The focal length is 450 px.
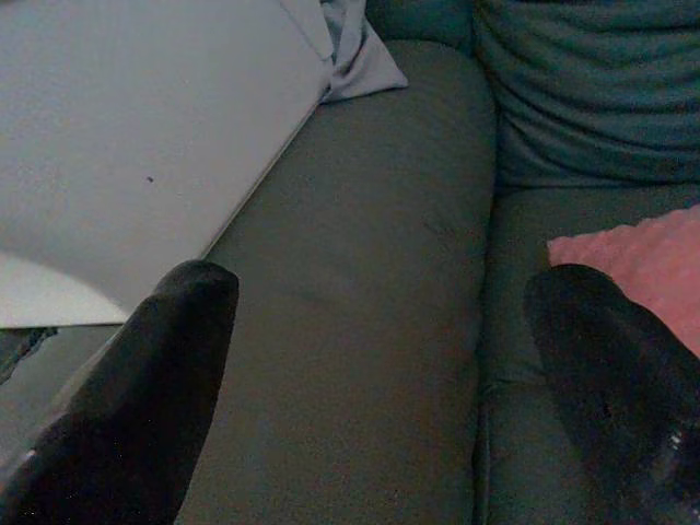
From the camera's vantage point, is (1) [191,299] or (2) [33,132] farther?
(2) [33,132]

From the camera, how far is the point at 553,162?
447 mm

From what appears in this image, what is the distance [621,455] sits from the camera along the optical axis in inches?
2.60

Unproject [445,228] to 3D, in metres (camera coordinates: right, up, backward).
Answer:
(0.060, 0.022, -0.293)

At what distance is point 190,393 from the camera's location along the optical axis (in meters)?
0.073

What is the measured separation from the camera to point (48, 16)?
0.546ft

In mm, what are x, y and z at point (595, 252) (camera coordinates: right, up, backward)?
(152, 6, -278)

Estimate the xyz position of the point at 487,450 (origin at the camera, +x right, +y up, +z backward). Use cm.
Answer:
(7.4, -10.5, -24.6)

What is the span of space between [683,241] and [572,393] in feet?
0.692

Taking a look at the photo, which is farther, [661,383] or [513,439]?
[513,439]

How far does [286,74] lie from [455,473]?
0.278 m

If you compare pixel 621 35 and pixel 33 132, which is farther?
pixel 621 35

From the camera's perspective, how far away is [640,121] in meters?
0.392

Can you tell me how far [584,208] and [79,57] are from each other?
406 millimetres

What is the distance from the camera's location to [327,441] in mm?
171

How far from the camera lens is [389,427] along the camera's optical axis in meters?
0.186

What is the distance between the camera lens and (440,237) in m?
0.282

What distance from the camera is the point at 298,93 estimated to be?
335 mm

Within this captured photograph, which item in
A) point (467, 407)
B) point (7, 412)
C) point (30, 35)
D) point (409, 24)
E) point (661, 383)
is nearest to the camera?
point (661, 383)

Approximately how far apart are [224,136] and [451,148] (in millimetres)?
183

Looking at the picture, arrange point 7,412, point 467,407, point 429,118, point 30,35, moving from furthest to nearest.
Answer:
point 429,118 → point 467,407 → point 7,412 → point 30,35

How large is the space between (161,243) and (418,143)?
204 millimetres

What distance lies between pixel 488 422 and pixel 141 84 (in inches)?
10.08
